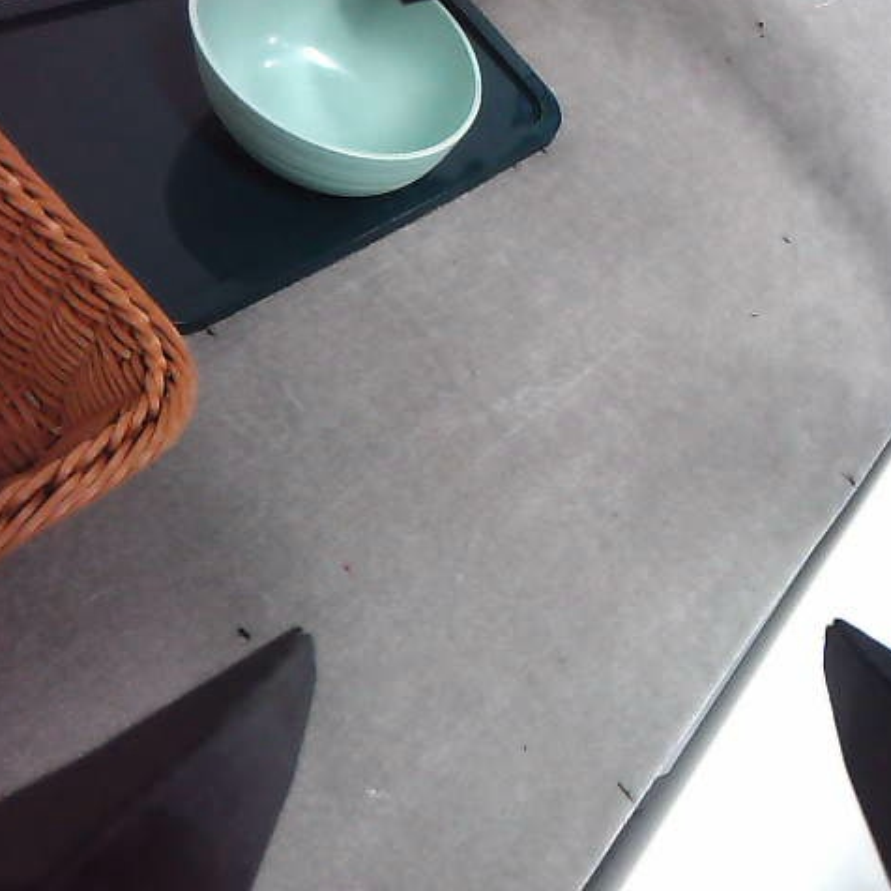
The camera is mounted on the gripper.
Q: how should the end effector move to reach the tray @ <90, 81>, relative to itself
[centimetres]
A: 21 centimetres to the left, 9 centimetres up, 29 centimetres forward
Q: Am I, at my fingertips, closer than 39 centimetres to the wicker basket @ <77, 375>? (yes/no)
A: yes
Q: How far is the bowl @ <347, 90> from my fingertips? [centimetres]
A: ~37 centimetres
